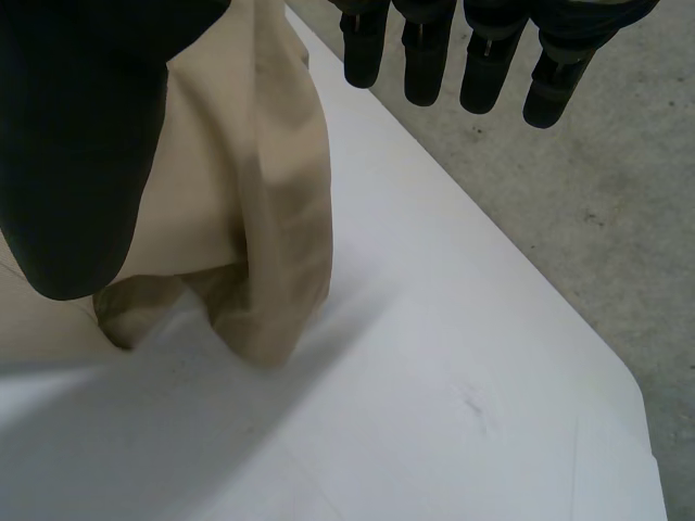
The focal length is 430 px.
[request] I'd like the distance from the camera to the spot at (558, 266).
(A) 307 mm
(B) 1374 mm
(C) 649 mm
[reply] C
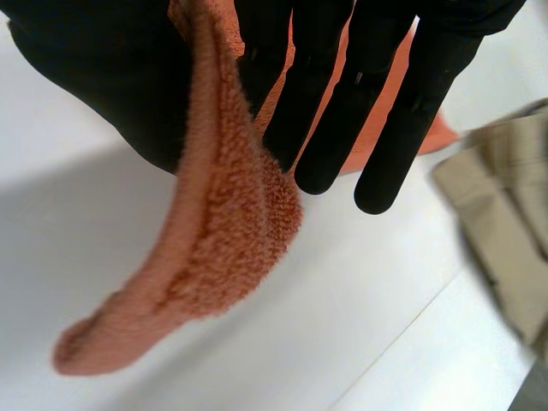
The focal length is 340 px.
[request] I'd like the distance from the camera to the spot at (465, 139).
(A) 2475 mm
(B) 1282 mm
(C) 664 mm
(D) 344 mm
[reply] D
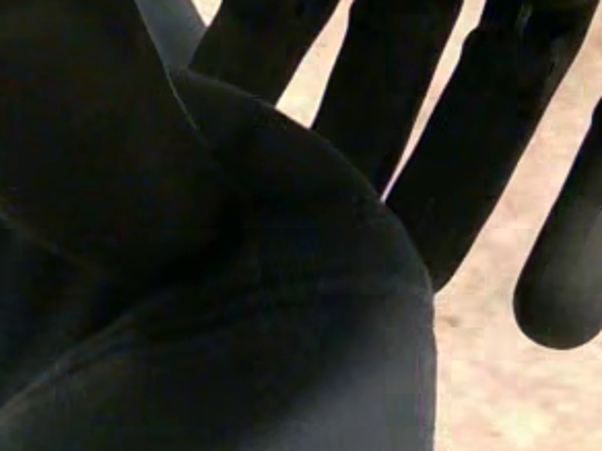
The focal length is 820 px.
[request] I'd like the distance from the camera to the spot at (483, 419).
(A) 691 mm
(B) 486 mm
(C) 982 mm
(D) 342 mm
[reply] A
